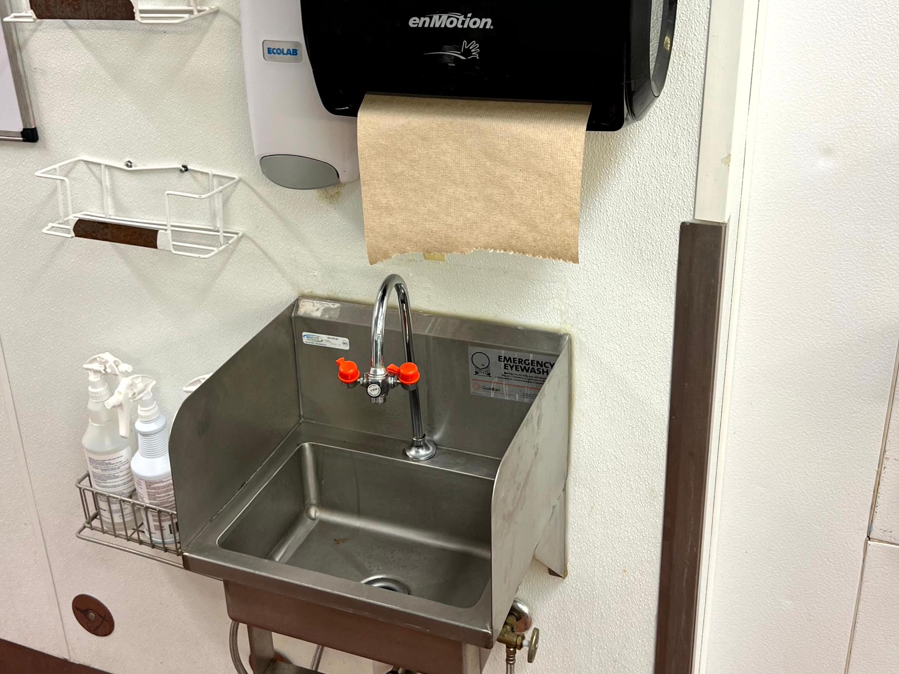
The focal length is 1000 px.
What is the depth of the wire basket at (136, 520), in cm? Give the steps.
Opposite edges: (78, 478), (183, 566)
Physical span ≈ 22.8 cm
Span in the image = √((183 - 78)² + (566 - 478)²) = 137 px
Depth = focal length · physical span / span in the image = 1000 · 22.8 / 137 = 166.4 cm
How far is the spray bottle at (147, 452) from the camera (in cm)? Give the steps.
Opposite edges: (124, 378), (176, 548)
Physical span ≈ 28.4 cm
Span in the image = √((176 - 124)² + (548 - 378)²) = 178 px
Depth = focal length · physical span / span in the image = 1000 · 28.4 / 178 = 159.6 cm
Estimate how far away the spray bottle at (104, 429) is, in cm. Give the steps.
Opposite edges: (105, 353), (108, 493)
Physical span ≈ 23.3 cm
Span in the image = √((108 - 105)² + (493 - 353)²) = 140 px
Depth = focal length · physical span / span in the image = 1000 · 23.3 / 140 = 166.4 cm
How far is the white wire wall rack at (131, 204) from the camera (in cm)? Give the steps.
Opposite edges: (36, 174), (234, 188)
Physical span ≈ 31.1 cm
Span in the image = √((234 - 36)² + (188 - 174)²) = 198 px
Depth = focal length · physical span / span in the image = 1000 · 31.1 / 198 = 157.1 cm
